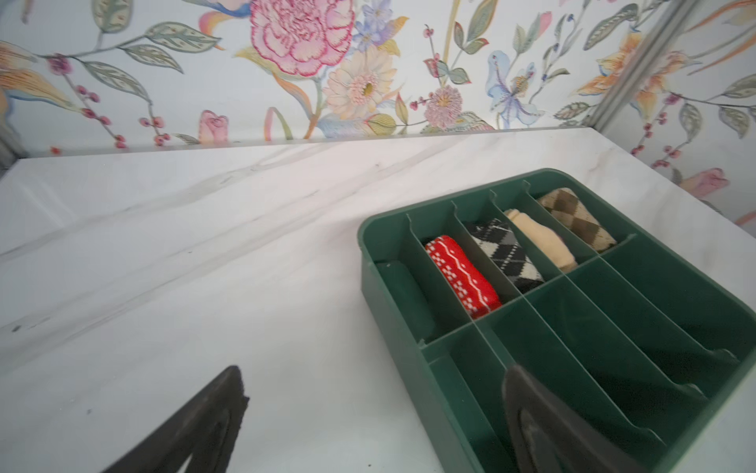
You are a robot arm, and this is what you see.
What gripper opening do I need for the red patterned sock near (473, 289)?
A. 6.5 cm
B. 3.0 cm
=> B
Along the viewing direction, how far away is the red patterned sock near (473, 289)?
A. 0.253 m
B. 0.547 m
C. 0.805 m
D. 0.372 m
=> A
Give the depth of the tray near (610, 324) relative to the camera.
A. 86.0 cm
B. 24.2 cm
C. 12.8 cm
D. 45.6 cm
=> B
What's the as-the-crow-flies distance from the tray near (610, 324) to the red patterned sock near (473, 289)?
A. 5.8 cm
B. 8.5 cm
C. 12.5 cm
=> C
